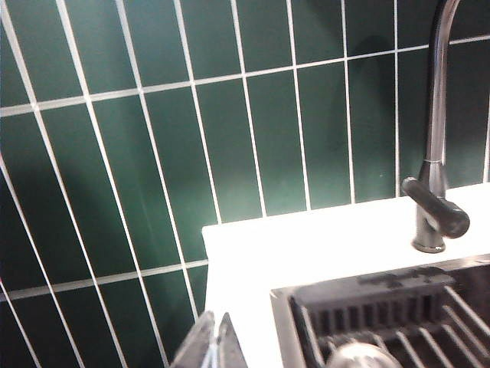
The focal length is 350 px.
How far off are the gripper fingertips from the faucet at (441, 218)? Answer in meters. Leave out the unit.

0.44

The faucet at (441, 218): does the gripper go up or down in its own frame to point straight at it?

down

